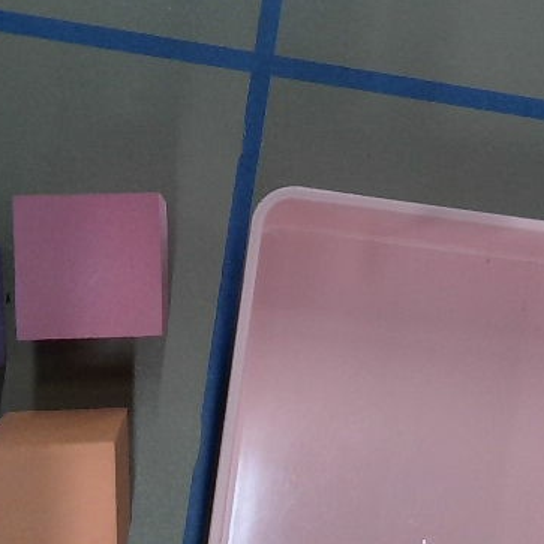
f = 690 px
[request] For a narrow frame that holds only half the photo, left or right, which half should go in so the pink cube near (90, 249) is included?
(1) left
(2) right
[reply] 1
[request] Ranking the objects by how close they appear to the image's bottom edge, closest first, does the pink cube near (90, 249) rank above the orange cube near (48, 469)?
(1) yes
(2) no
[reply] 2
